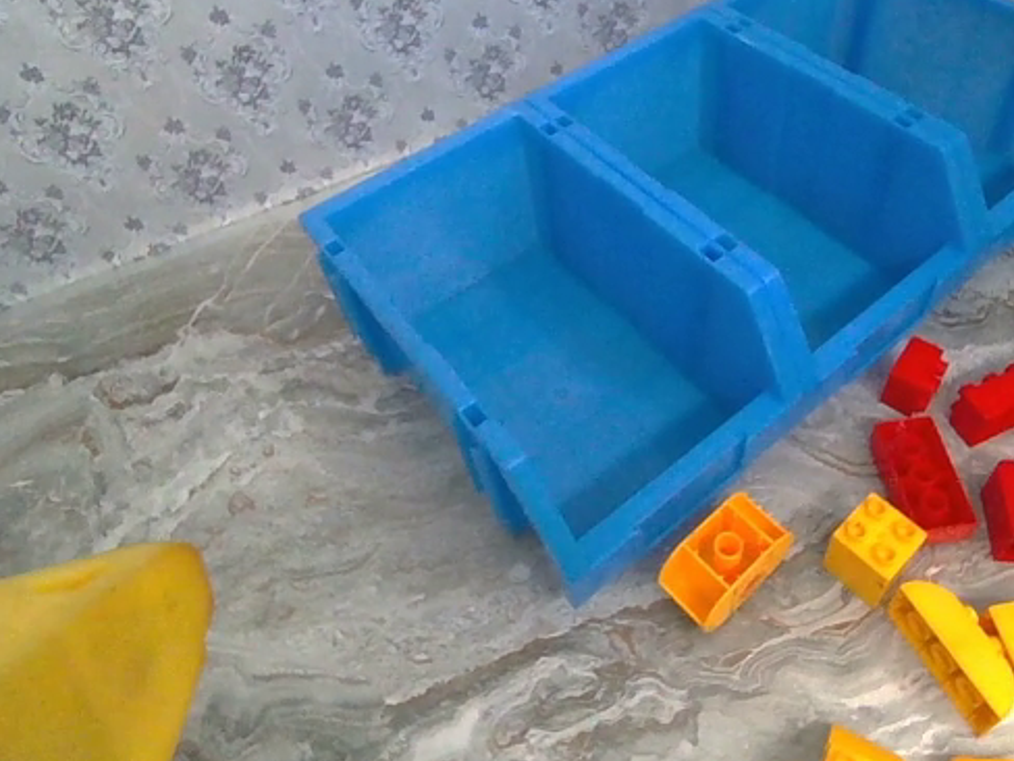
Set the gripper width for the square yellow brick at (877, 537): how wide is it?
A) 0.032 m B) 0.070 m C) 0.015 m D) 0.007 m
A) 0.032 m
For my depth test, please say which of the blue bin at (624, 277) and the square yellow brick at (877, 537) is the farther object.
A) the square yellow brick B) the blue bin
B) the blue bin
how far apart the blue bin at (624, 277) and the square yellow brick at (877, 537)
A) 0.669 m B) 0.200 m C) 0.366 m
B) 0.200 m
